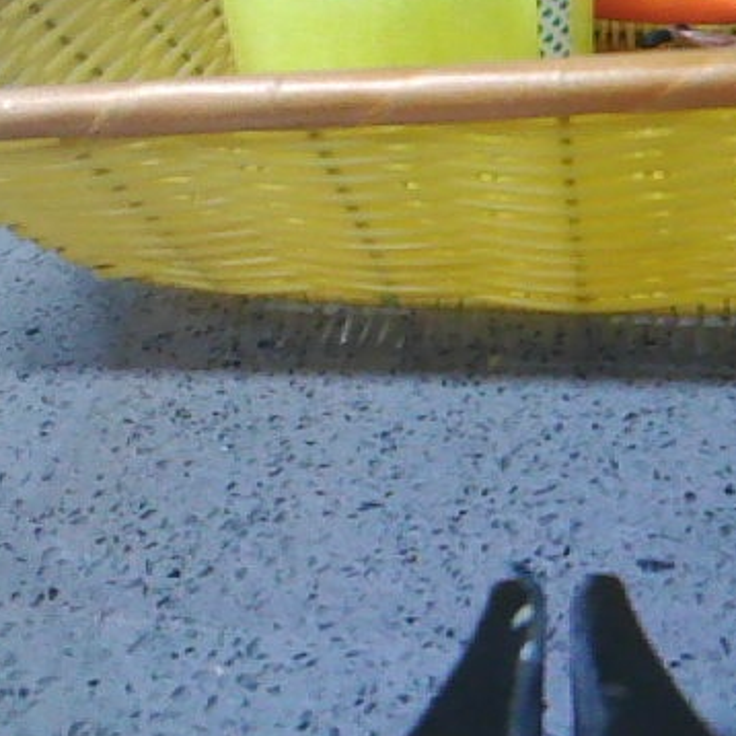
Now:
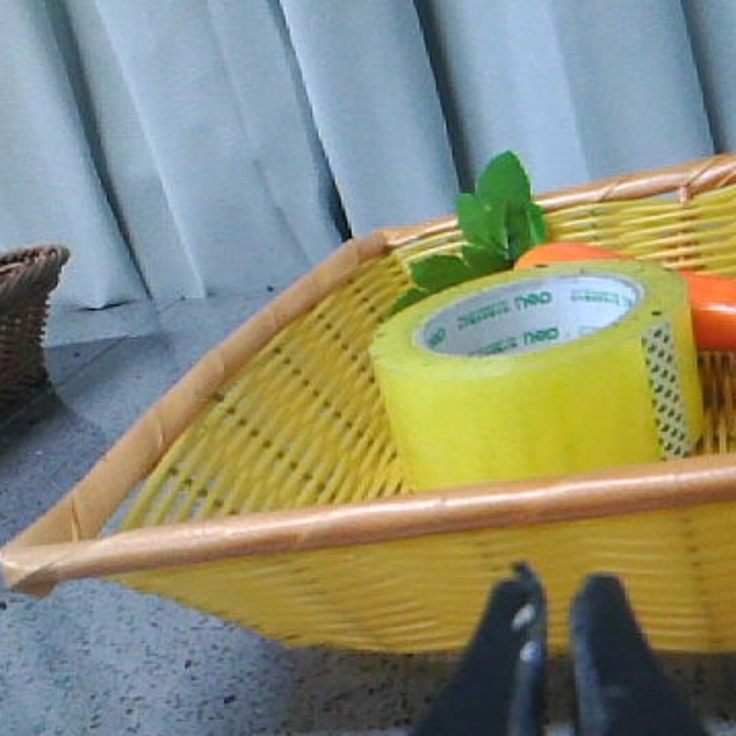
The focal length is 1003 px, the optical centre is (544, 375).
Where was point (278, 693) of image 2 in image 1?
[90, 329]
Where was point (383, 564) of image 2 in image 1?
[206, 170]
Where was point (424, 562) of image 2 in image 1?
[256, 171]
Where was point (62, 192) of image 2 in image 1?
out of view
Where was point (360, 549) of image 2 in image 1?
[177, 146]
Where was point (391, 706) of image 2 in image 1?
[219, 349]
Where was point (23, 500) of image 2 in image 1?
out of view
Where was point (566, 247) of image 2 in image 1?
out of view
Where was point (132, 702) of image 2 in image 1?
out of view
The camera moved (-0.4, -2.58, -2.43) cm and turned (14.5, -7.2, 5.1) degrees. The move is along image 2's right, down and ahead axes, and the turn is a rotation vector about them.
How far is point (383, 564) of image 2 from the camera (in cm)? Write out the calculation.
Match in image 1: (206, 170)
Lens distortion: small
Corrected for the turn = (206, 170) rotated by (-14.5, 7.2, -5.1) degrees = (341, 453)
Disparity in y = 453 − 564 = -111 px
Pixels from centre = 453 − 375 = 78 px
Depth = (focal length × move down − pixels from centre × move ahead) ÷ disparity = (1003 × (-2.58) − 78 × (-2.43)) ÷ (-111) = (-2587.74 − (-189.54)) ÷ (-111) = -2398.2 ÷ (-111) = 21.6 cm
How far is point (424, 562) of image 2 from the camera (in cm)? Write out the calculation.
Match in image 1: (256, 171)
Lens distortion: small
Corrected for the turn = (256, 171) rotated by (-14.5, 7.2, -5.1) degrees = (387, 449)
Disparity in y = 449 − 562 = -113 px
Pixels from centre = 449 − 375 = 74 px
Depth = (focal length × move down − pixels from centre × move ahead) ÷ disparity = (1003 × (-2.58) − 74 × (-2.43)) ÷ (-113) = (-2587.74 − (-179.82)) ÷ (-113) = -2407.92 ÷ (-113) = 21.3 cm
